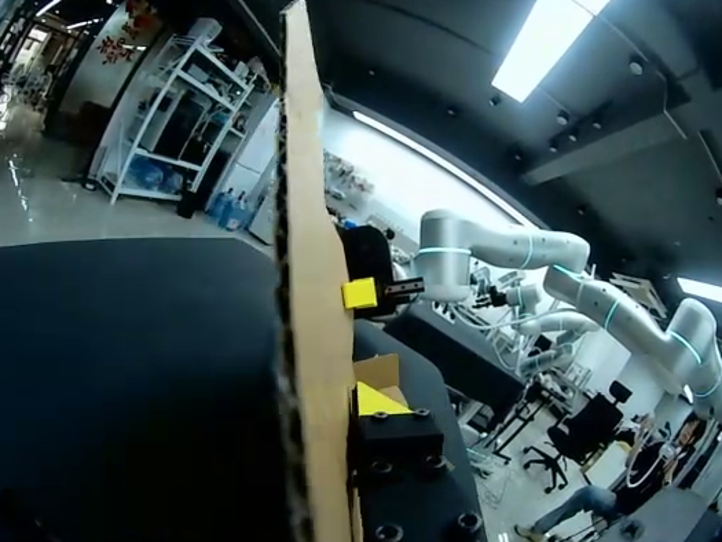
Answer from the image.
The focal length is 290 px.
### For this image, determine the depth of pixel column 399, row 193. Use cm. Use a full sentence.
From where the picture was taken, pixel column 399, row 193 is about 487.6 centimetres away.

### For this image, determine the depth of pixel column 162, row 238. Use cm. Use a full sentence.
The z-distance from the camera to pixel column 162, row 238 is 47.2 centimetres.

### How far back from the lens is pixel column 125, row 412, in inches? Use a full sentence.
Along the camera's viewing axis, pixel column 125, row 412 is 6.1 inches out.

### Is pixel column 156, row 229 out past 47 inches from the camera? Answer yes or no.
yes

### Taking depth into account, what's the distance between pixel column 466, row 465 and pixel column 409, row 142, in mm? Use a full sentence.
The distance of pixel column 466, row 465 from pixel column 409, row 142 is about 5091 millimetres.

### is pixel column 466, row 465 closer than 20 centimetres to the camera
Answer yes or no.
no

